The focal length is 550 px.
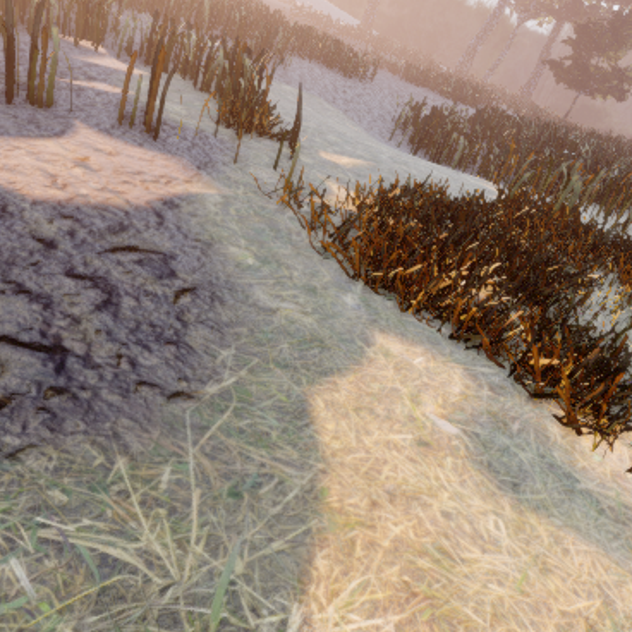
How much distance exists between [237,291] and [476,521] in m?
2.29

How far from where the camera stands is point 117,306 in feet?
11.4

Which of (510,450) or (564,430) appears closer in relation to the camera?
(510,450)

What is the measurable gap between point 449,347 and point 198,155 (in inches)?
167

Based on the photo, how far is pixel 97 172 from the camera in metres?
5.38

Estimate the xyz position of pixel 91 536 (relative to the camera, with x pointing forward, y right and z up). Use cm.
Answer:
(209, -88, -86)

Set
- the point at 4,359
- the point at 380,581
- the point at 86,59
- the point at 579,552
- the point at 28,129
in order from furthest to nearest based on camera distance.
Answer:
the point at 86,59 > the point at 28,129 > the point at 579,552 > the point at 4,359 > the point at 380,581

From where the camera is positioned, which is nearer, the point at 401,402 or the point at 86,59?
the point at 401,402

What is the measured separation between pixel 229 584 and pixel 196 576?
132 mm

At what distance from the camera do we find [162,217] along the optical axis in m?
4.94

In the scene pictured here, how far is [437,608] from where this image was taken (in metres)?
2.39

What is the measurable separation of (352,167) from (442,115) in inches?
559

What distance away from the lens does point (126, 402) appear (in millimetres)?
2770

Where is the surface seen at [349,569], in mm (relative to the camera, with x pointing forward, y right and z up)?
(2394, 135, -1093)

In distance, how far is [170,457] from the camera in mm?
2563

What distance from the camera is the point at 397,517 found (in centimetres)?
276

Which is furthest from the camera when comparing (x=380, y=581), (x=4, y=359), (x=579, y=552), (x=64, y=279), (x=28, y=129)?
(x=28, y=129)

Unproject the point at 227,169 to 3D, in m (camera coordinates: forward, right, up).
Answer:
(6.89, -1.14, 1.86)

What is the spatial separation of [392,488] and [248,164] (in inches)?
217

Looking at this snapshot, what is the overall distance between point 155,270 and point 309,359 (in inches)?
53.9

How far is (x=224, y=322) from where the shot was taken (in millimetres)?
3755

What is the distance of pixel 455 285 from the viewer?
5330mm

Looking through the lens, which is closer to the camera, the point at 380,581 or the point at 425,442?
the point at 380,581
